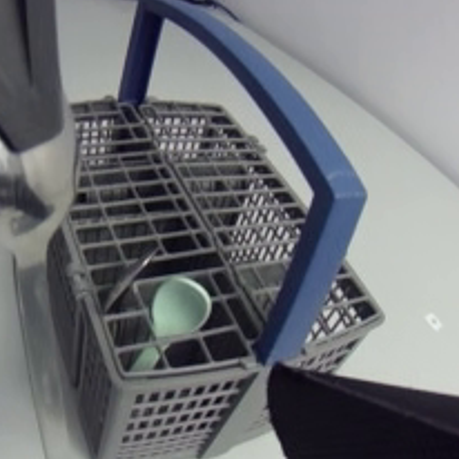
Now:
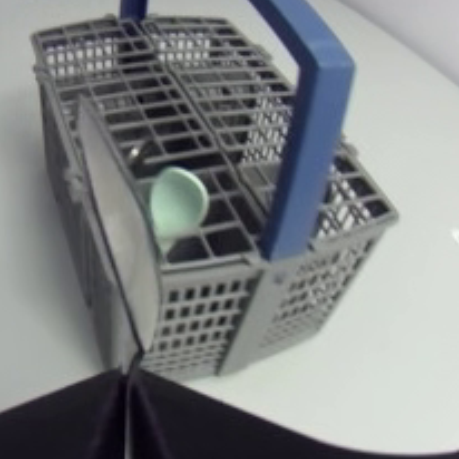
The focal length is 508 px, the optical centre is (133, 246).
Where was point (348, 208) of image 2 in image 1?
[339, 313]
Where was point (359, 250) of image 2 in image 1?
[343, 348]
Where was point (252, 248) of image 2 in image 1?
[249, 353]
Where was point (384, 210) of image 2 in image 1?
[370, 312]
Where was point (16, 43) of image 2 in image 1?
hidden
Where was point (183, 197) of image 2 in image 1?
[187, 304]
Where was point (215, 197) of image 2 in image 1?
[214, 301]
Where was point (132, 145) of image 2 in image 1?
[133, 242]
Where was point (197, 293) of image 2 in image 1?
[191, 391]
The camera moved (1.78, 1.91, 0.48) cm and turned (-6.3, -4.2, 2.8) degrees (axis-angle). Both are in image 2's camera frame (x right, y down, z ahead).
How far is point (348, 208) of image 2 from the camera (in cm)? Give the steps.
In image 1: (339, 313)
Lens distortion: too large to triangulate
Estimated depth ~ 22.8 cm
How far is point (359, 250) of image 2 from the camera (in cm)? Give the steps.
In image 1: (343, 348)
Lens distortion: too large to triangulate
Estimated depth ~ 23.7 cm
